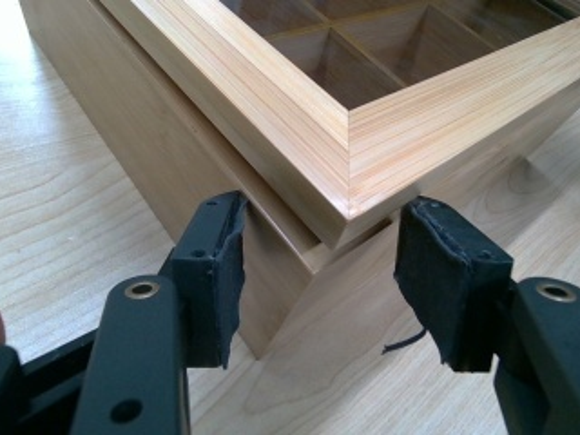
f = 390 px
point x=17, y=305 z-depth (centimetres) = 14
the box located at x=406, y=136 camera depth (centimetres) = 9
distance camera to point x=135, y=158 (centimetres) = 16
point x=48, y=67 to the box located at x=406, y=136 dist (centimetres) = 21
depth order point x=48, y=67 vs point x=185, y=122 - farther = point x=48, y=67
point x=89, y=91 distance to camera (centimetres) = 18
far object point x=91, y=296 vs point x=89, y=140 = point x=89, y=140
